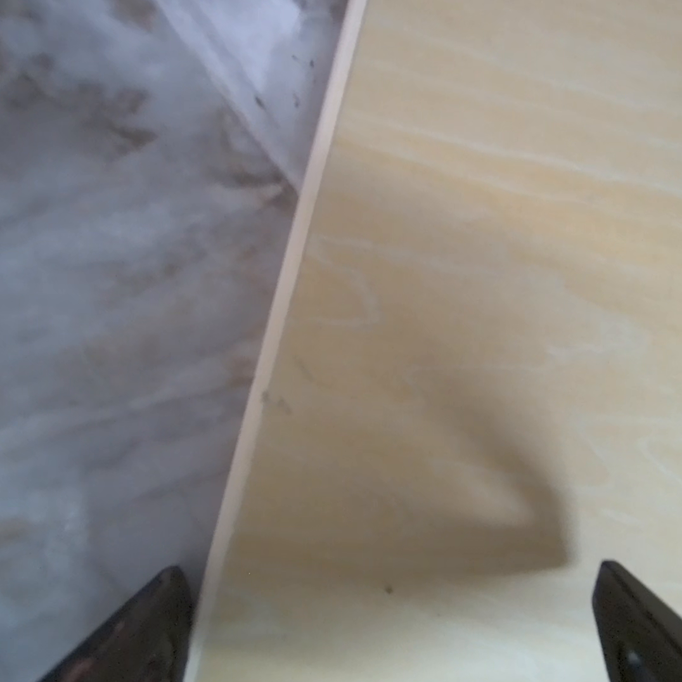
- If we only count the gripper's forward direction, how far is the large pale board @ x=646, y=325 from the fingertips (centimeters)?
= 3.2
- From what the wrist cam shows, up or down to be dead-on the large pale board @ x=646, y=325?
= up
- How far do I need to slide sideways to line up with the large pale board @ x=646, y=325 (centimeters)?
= right 6.0
